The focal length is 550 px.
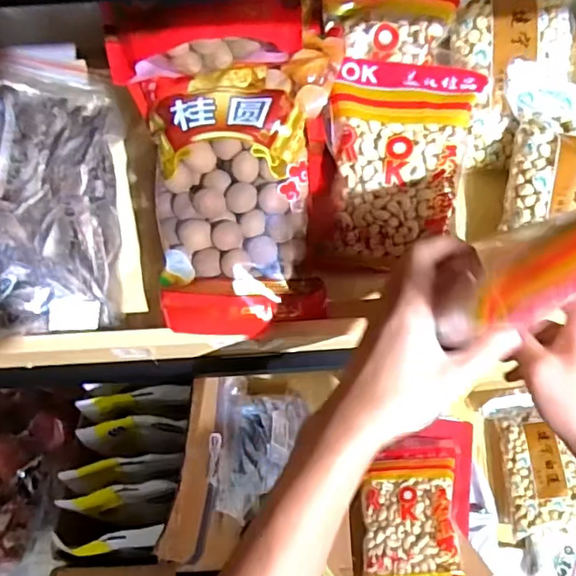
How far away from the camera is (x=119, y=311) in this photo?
56.7cm

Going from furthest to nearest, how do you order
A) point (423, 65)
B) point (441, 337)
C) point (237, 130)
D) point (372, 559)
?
1. point (372, 559)
2. point (423, 65)
3. point (237, 130)
4. point (441, 337)

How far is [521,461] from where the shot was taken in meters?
0.76

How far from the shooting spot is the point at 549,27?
529 mm

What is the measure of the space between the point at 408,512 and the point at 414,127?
0.51 m

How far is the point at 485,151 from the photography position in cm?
55.8

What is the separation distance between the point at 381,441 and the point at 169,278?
0.25 meters

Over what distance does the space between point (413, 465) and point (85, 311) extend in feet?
1.65

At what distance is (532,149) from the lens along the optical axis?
506mm

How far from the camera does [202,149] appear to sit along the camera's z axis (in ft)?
1.60

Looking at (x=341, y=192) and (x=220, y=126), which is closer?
(x=220, y=126)

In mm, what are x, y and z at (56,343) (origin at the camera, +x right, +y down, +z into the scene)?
(-214, 53, 536)

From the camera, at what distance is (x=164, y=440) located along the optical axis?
0.70m

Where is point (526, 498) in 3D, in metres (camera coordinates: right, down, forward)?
(0.338, 0.298, 0.736)

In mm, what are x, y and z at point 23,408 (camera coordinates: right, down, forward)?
(-351, 163, 769)

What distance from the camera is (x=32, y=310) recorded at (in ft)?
1.63

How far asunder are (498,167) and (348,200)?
6.71 inches

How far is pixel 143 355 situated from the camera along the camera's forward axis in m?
0.53

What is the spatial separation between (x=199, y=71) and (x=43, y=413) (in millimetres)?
492

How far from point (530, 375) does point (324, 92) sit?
31.1cm

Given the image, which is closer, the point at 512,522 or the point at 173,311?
the point at 173,311

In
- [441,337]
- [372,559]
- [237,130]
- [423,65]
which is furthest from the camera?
[372,559]
